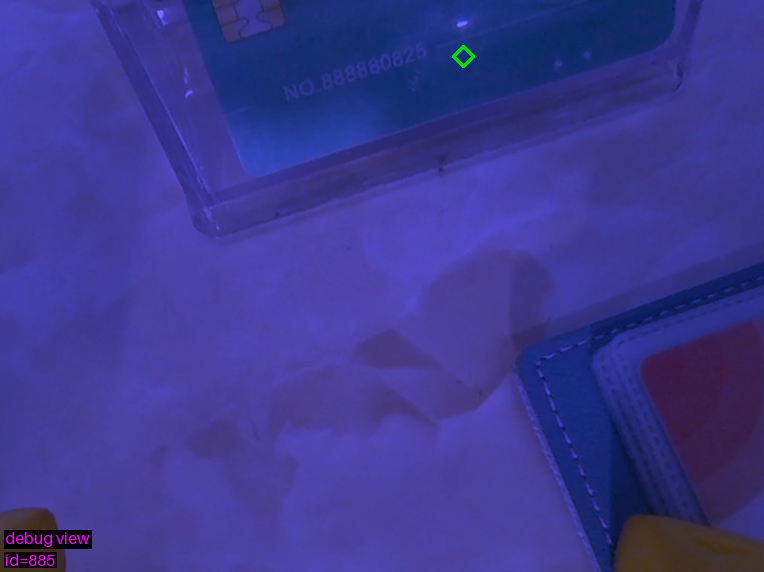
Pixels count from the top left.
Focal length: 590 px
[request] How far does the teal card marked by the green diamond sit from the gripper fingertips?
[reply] 8.9 centimetres
